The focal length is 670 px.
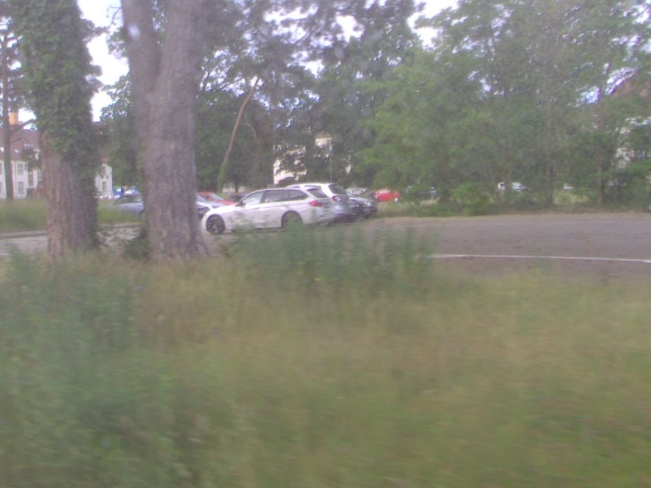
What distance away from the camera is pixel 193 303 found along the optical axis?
20.7 ft

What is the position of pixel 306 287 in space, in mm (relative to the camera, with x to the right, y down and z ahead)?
(-202, 399, 6567)

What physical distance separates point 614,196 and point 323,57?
17.1 m

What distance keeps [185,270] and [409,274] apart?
7.72 feet

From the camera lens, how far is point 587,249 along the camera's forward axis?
12346 millimetres

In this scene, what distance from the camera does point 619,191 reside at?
2782 centimetres

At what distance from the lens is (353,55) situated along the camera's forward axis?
1468cm

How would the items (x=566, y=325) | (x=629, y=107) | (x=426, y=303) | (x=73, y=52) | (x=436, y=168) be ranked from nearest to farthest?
(x=566, y=325), (x=426, y=303), (x=73, y=52), (x=629, y=107), (x=436, y=168)

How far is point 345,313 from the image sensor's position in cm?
590

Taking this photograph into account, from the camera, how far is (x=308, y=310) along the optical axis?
6.08 metres

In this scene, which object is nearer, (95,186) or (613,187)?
(95,186)

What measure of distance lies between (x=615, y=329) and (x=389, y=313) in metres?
1.63

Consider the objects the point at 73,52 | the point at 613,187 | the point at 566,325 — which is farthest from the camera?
the point at 613,187

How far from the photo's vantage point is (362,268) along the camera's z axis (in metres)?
6.59

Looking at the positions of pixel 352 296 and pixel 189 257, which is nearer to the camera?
pixel 352 296

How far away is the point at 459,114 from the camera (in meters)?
27.3

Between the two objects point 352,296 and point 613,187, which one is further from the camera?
point 613,187

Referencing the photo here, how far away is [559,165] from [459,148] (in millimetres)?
4696

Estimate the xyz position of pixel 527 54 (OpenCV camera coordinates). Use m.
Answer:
(7.58, -6.98, 26.98)

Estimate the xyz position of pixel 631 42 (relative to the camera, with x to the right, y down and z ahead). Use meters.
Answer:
(11.56, -7.52, 27.87)

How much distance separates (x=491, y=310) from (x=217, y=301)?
2413mm

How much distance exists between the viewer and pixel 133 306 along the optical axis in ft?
16.8

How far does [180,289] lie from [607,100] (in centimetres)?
2090
